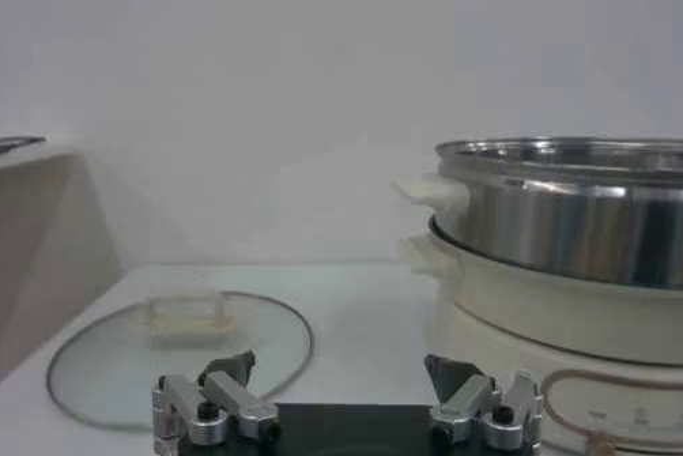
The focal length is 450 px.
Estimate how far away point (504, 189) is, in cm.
31.4
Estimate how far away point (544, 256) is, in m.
0.300
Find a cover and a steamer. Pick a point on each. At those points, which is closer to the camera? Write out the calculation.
Cover: at (181, 351), depth: about 49.9 cm
Steamer: at (597, 244), depth: about 28.2 cm
Depths: 28.2 < 49.9
Answer: steamer
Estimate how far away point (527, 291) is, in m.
0.314
